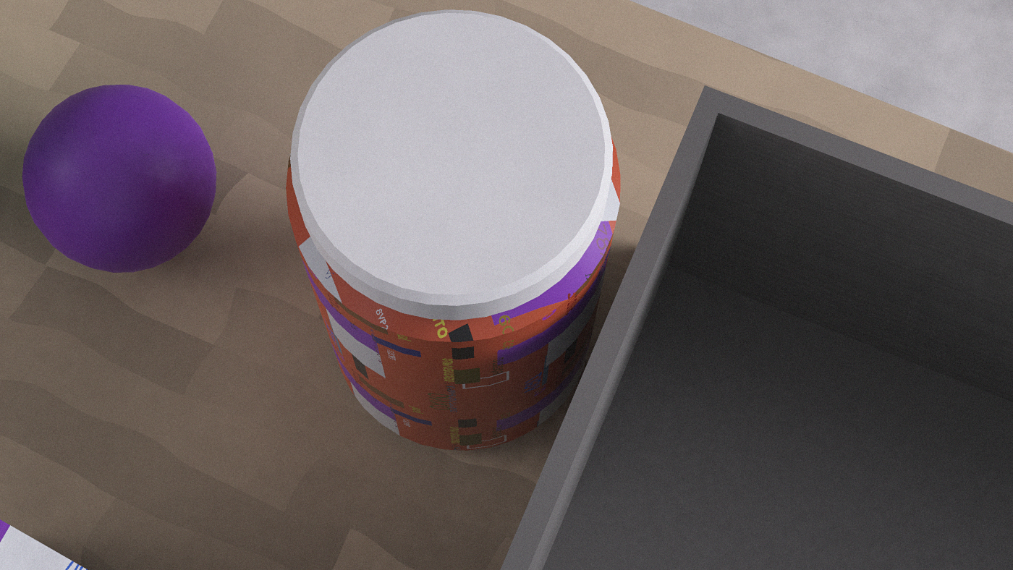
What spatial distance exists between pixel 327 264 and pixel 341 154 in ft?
0.090

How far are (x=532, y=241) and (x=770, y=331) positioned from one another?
164 mm

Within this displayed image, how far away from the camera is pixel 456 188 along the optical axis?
1.164 ft

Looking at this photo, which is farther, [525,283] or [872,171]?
[872,171]

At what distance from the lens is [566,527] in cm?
47.1

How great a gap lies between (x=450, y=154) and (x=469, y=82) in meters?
0.019

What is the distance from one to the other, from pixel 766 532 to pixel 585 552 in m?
0.057

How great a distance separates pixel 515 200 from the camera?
354 millimetres

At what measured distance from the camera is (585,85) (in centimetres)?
36.4

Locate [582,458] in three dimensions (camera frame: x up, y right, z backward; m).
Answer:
(-0.049, 0.021, -0.424)

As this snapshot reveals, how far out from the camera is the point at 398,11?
0.532 meters

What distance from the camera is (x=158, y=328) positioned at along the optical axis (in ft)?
1.620

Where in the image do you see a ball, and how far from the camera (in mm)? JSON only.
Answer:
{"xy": [119, 178], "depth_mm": 450}

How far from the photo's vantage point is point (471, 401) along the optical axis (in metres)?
0.418

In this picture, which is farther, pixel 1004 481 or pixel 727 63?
pixel 727 63

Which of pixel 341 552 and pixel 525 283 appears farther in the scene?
pixel 341 552

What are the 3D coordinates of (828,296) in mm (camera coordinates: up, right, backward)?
(-4, 100, -469)

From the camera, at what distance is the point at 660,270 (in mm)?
443
